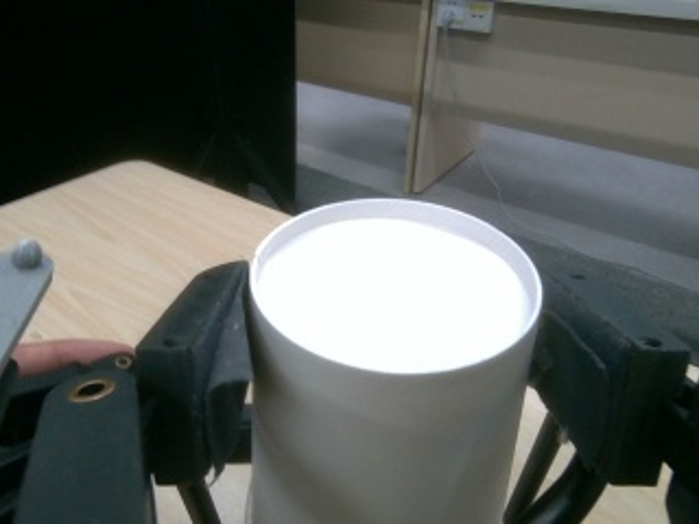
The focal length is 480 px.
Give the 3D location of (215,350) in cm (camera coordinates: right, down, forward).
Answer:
(-2.2, 1.4, 7.6)

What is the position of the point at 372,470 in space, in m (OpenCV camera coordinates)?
(0.004, 0.034, 0.077)

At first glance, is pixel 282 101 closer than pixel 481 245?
No

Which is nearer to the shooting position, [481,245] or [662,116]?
[481,245]

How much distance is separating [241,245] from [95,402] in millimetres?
306

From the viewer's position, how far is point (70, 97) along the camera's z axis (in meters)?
1.172

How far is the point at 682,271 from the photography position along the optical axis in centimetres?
123.4

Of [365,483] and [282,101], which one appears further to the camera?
[282,101]

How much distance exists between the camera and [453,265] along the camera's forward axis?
0.305 feet

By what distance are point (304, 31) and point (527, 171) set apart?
97.4 centimetres

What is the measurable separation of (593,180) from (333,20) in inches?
42.12

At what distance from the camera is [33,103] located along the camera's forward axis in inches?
44.05

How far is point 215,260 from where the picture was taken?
0.344m

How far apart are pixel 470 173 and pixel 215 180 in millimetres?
909

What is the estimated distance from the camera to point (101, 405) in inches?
2.42

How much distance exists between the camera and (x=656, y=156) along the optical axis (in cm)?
119.1

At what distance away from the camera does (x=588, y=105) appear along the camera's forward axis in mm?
1247
